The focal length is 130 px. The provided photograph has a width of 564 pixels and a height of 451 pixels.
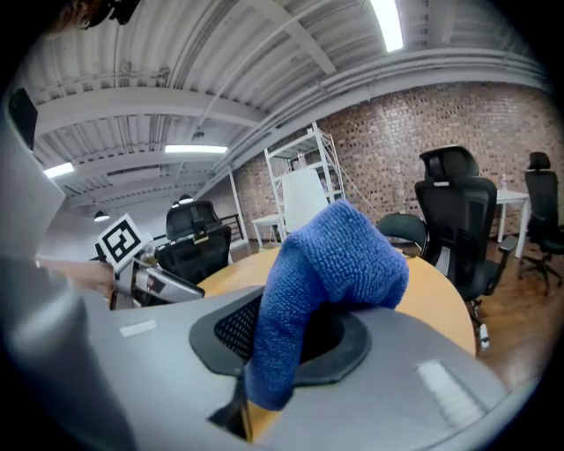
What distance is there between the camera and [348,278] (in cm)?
6.0

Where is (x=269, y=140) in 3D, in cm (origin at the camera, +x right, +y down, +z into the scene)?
(-30.3, -179.6, 267.2)

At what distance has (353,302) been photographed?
0.205ft

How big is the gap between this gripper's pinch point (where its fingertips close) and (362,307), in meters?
0.070

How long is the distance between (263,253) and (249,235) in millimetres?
3356

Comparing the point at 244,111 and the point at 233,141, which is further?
the point at 233,141

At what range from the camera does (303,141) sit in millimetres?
1700

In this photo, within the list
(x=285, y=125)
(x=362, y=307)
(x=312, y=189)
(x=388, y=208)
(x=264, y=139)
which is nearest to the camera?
(x=362, y=307)

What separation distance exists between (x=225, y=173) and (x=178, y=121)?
7.013ft

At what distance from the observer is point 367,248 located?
0.062 meters

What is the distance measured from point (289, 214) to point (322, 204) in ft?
0.331

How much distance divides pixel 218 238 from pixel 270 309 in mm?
888

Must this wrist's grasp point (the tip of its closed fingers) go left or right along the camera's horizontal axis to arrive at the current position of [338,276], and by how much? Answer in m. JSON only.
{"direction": "right", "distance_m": 0.035}

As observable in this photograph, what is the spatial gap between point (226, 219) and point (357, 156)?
3.657 meters

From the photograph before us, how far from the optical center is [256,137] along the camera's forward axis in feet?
8.265

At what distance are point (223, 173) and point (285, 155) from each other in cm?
252.6

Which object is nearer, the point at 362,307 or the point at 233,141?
the point at 362,307

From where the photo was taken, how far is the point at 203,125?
79.69 inches

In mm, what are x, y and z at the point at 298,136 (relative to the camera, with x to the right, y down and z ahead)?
(297, -1652, 2304)

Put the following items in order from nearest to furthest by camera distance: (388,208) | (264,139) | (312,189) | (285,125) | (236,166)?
(312,189) → (388,208) → (285,125) → (264,139) → (236,166)

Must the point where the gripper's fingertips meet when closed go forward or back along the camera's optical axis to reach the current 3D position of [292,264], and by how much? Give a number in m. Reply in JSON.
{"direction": "back", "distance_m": 0.038}

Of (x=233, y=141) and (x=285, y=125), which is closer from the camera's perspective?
(x=285, y=125)

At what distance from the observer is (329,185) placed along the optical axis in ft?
5.268

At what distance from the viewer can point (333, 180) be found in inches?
80.86

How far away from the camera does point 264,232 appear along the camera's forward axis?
3.539 meters

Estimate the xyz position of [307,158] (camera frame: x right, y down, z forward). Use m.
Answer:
(0.442, -1.147, 2.284)

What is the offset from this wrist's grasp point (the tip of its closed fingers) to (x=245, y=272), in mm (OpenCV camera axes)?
(-183, 206, 531)
